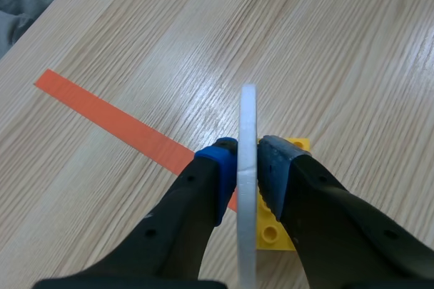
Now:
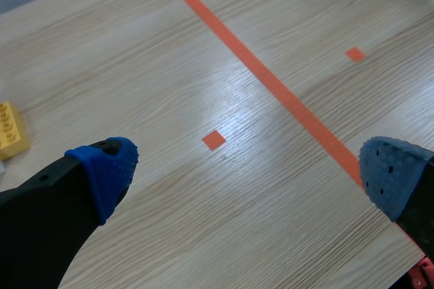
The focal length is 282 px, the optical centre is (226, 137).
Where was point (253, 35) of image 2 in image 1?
hidden
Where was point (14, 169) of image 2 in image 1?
out of view
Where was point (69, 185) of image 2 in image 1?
on the gripper
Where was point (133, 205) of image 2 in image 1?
out of view
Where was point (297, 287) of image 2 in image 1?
out of view
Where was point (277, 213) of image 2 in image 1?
out of view
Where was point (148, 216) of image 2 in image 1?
out of view
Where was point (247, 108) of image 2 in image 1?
out of view
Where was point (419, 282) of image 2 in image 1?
out of view
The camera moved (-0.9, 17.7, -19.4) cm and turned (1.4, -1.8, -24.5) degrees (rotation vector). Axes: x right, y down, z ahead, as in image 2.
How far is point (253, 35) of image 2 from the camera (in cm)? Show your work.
In image 1: hidden, so can't triangulate
Estimated depth ≈ 38.2 cm
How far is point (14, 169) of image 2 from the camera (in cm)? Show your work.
In image 1: out of view, so can't triangulate
Estimated depth ≈ 32.1 cm
